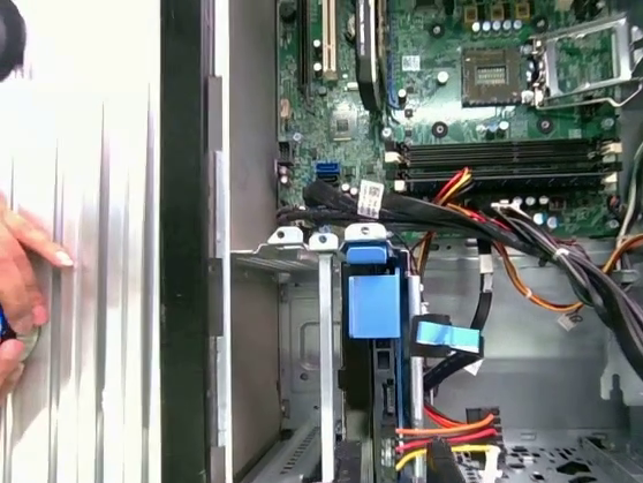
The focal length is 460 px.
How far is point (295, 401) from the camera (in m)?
0.34
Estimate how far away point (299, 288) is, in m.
0.35
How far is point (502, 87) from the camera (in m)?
0.33
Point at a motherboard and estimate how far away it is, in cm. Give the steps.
Position in the image: (403, 92)
Opposite edges: (279, 118), (615, 118)
Size in the image = 615 - 279 = 336 px
Real size ≈ 24.1 cm
Distance from the camera = focal length · real size / size in the image = 460 · 24.1 / 336 = 33.0 cm
